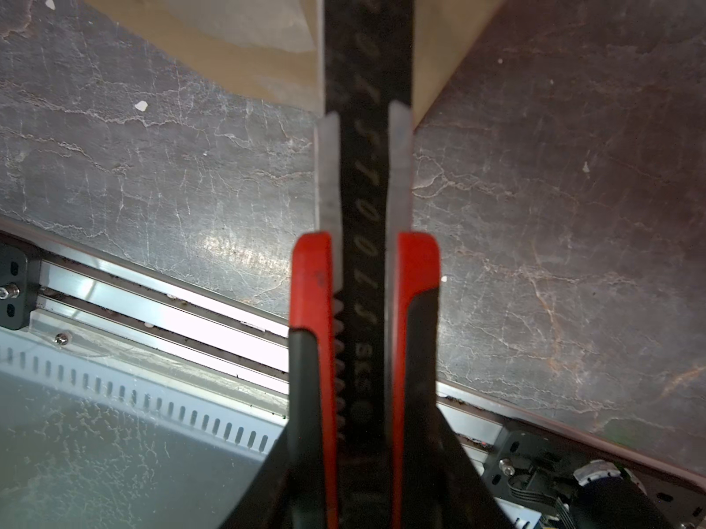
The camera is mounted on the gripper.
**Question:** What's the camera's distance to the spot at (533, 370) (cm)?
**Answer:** It's 25.0cm away.

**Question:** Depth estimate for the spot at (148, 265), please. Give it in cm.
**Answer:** Estimated at 24.6cm.

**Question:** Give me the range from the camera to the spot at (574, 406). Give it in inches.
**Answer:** It's about 10.1in away.

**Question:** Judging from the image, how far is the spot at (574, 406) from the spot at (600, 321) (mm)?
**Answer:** approx 75mm

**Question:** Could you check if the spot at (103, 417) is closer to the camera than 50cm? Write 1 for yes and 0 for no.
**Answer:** 1

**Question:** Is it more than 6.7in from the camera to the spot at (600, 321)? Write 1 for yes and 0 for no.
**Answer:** 1

